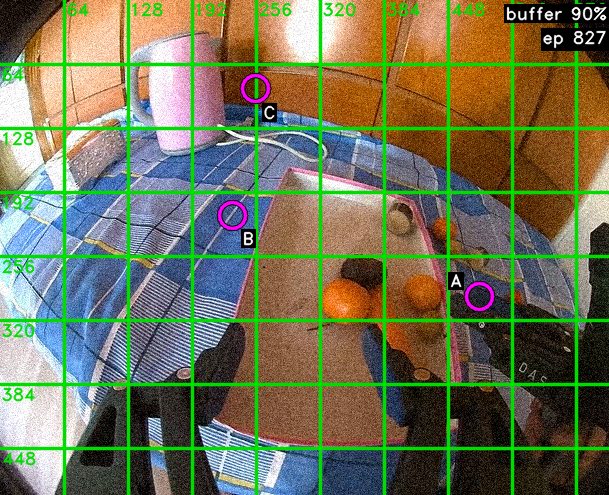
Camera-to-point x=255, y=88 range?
41.8 cm
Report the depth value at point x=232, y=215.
26.9 cm
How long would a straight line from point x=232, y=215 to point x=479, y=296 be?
27.7 cm
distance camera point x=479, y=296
16.1 cm
